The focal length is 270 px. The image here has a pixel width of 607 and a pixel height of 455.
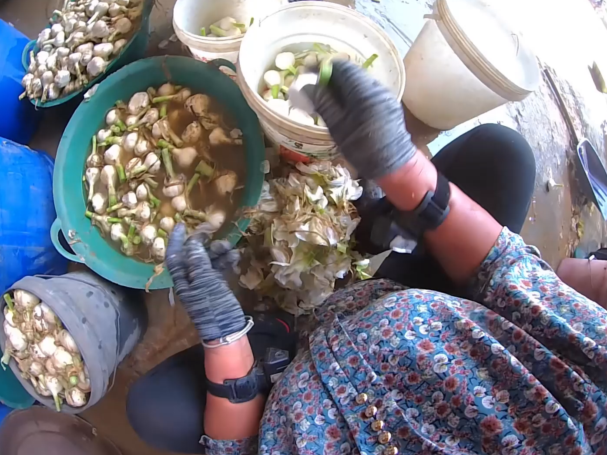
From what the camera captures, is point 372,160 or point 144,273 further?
point 144,273

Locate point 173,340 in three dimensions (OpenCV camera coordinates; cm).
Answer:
(-37.6, 34.2, 67.7)

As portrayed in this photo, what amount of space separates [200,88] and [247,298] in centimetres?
54.6

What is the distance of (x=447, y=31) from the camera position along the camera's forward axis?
38.0 centimetres

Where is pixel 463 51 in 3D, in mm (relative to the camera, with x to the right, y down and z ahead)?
(337, -345, 379)

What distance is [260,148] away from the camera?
514mm

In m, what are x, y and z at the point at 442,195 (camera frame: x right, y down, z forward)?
(0.147, -0.032, 0.254)

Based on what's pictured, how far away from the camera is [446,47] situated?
411 millimetres

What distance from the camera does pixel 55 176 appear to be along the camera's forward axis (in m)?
0.44

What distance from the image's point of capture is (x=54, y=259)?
0.51m

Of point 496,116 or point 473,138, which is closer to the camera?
point 473,138

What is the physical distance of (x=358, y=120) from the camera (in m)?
0.23

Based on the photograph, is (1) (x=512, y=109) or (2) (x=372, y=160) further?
(1) (x=512, y=109)

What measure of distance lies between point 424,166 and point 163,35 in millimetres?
886

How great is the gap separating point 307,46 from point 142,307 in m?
0.80

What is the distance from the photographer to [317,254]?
0.55 meters

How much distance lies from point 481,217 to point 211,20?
734 mm

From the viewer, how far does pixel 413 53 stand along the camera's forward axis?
0.55m

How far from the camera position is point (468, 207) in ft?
0.86

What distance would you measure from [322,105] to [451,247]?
0.688 ft

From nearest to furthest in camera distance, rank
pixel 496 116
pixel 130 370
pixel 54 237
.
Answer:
pixel 54 237 → pixel 130 370 → pixel 496 116

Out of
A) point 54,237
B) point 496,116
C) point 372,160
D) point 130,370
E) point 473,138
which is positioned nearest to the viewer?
point 372,160

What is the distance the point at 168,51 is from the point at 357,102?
2.450ft
